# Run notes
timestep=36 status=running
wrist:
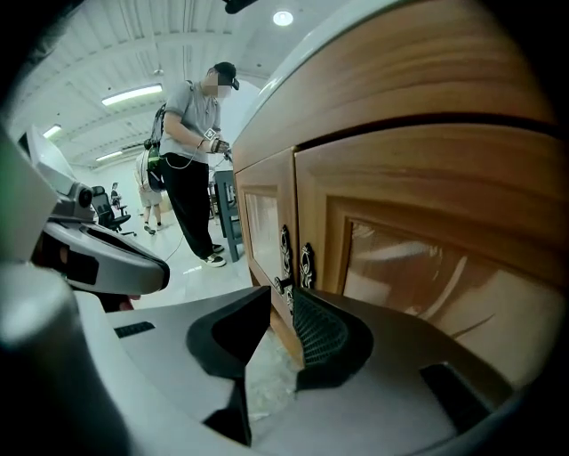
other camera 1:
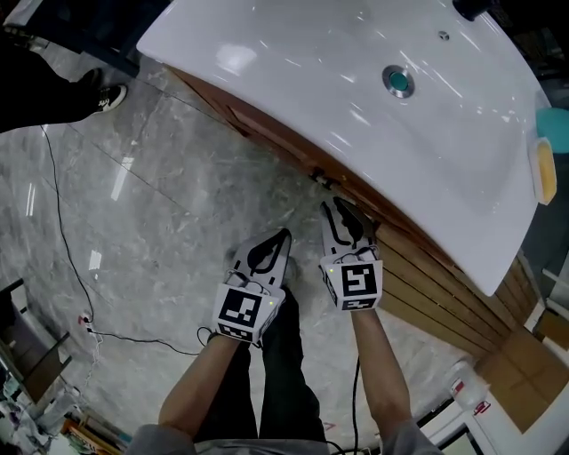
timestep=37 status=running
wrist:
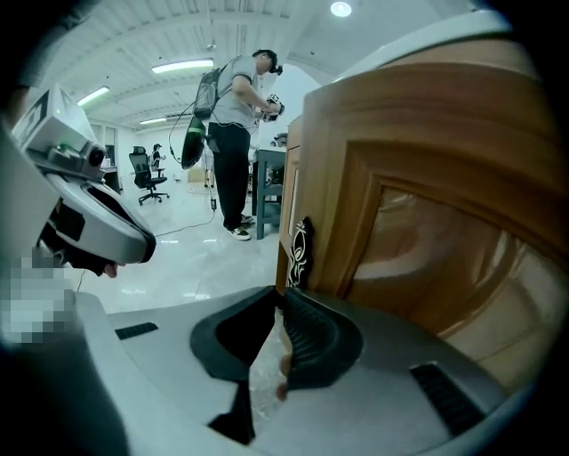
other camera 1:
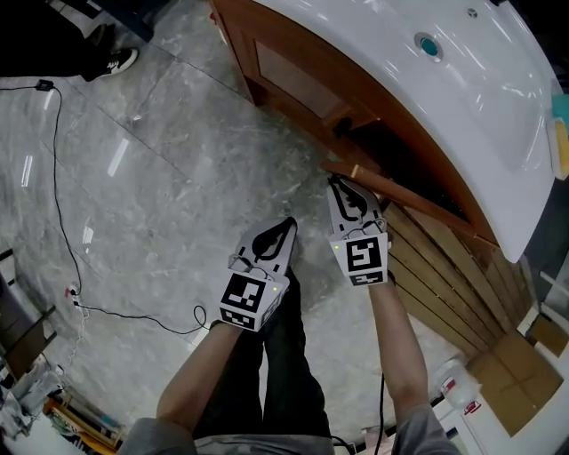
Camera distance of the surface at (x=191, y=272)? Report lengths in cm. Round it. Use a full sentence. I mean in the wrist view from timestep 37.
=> From where the picture was taken, the surface at (x=191, y=272) is about 75 centimetres away.
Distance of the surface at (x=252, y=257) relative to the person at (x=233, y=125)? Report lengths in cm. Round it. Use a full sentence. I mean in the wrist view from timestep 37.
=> A string stretched from the person at (x=233, y=125) to the surface at (x=252, y=257) would measure 101 centimetres.
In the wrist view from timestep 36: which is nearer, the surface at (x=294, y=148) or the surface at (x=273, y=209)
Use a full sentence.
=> Checking the surface at (x=294, y=148) against the surface at (x=273, y=209), the one with less depth is the surface at (x=294, y=148).
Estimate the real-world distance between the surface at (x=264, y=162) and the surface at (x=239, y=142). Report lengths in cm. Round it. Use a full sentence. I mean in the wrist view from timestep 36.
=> Going straight from the surface at (x=264, y=162) to the surface at (x=239, y=142) covers 14 centimetres.
